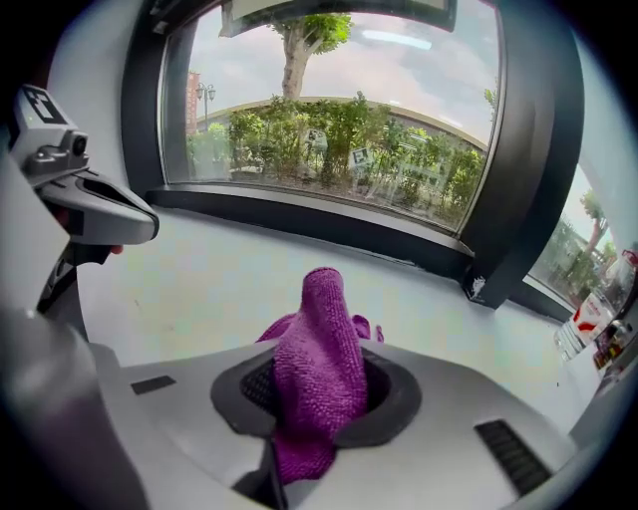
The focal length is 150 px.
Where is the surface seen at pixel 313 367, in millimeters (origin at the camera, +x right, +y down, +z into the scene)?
(-2, 49, 60)

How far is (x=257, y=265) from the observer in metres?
0.184

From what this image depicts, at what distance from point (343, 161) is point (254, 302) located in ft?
0.883

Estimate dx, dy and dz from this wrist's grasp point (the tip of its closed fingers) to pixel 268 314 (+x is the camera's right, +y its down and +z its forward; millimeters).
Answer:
(-40, -1, 28)

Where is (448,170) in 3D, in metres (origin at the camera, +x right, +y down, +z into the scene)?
(0.226, -0.155, 0.192)

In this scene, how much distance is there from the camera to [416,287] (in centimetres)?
18.2

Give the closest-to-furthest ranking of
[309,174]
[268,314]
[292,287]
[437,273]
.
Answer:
[268,314]
[292,287]
[437,273]
[309,174]

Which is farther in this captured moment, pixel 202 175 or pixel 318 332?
pixel 202 175

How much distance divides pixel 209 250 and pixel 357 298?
0.706ft

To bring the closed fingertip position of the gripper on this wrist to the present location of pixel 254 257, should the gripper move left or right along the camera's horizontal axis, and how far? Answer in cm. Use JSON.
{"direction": "left", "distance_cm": 8.0}

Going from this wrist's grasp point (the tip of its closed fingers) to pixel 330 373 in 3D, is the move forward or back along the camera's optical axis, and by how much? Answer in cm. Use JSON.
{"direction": "back", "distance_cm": 4.9}

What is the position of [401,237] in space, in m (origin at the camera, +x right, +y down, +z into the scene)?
(0.117, -0.031, 0.197)

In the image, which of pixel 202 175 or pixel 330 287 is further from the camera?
pixel 202 175

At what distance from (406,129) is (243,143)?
0.332 meters

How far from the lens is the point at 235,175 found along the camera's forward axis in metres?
0.317

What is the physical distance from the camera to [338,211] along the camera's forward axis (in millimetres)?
216

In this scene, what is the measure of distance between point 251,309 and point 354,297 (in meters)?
0.108

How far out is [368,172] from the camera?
0.800ft

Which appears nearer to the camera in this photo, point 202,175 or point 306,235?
point 306,235

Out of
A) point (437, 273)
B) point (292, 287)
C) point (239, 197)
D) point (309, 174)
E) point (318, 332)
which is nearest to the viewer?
point (318, 332)

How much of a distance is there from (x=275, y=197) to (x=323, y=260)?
5.37 inches

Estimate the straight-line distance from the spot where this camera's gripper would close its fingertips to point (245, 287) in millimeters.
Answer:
91

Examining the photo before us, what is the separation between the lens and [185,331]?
0.344 feet

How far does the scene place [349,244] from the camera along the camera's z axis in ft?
0.749

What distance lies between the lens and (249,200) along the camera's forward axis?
0.774ft

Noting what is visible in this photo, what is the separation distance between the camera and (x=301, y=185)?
0.289 metres

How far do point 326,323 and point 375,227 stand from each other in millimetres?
164
